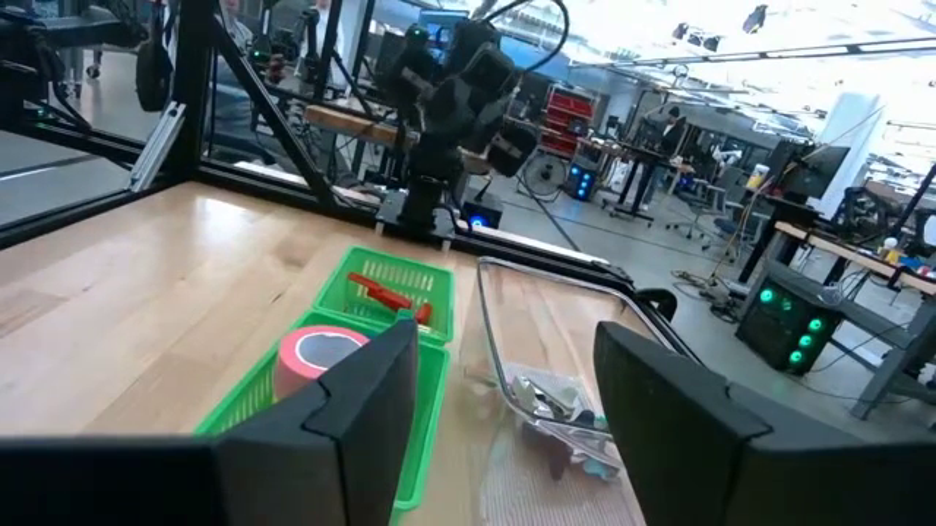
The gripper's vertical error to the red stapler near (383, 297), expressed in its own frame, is 149mm down.
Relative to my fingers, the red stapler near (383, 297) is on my left.
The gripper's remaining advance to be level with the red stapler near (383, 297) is 345mm.
